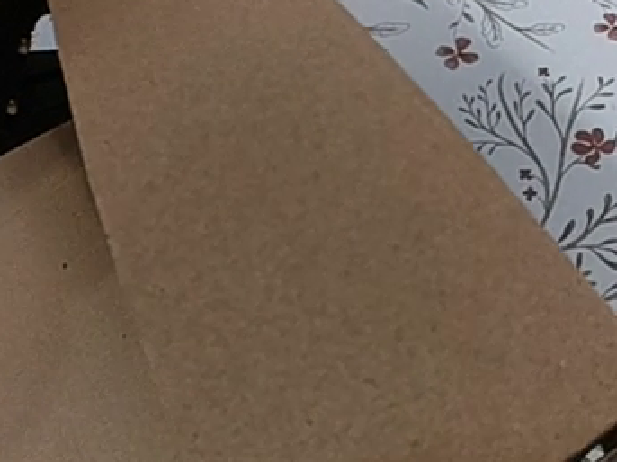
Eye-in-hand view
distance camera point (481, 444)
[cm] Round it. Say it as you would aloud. Six centimetres
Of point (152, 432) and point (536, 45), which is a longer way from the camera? Point (536, 45)
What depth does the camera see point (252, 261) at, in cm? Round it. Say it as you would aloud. Eight centimetres
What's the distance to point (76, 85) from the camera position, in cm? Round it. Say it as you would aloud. Ten centimetres
